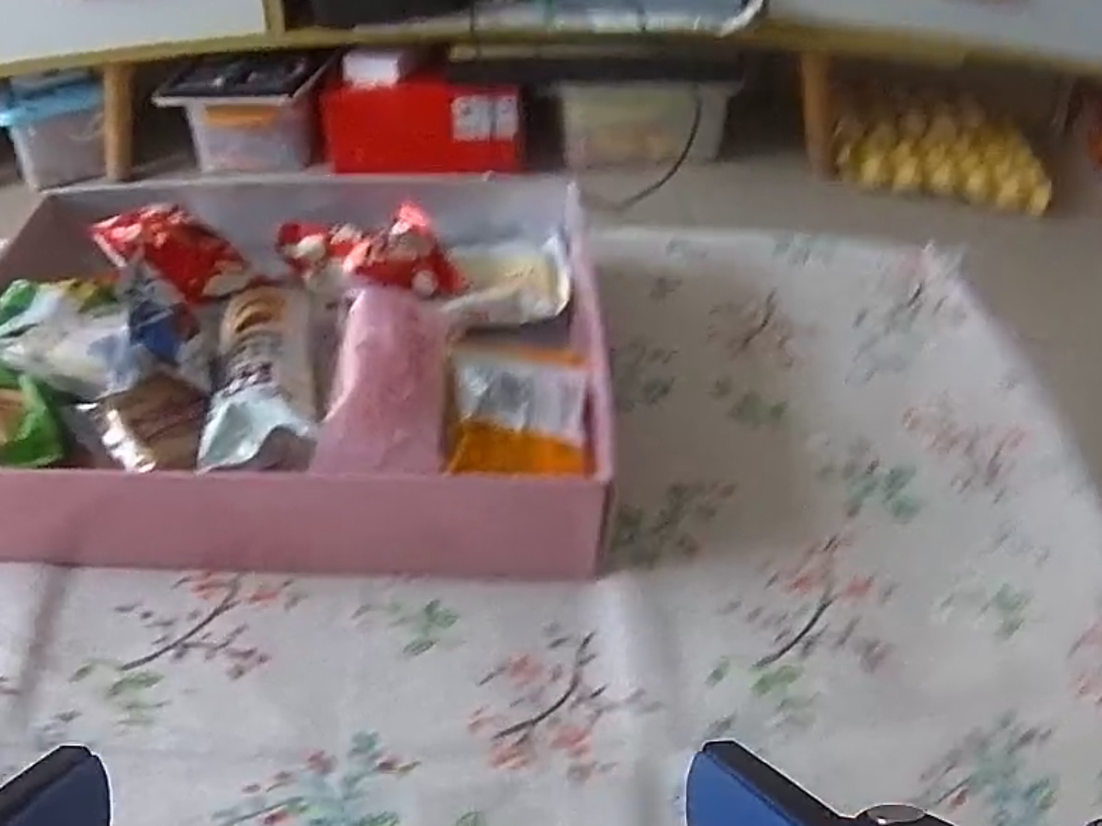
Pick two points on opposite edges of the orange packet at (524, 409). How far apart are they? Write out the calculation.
Actual size ≈ 4.6 cm
Edge pixels: (454, 407), (588, 411)
Size in pixels = √((588 − 454)² + (411 − 407)²) = 134 px
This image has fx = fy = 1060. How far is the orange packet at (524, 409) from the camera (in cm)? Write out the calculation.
Distance = focal length × actual size / size in pixels = 1060 × 4.6 / 134 = 36.4 cm
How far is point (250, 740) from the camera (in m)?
0.299
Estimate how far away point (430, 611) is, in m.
0.331
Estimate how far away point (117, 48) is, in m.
1.078
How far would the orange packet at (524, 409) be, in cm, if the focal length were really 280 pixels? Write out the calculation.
Distance = focal length × actual size / size in pixels = 280 × 4.6 / 134 = 9.6 cm
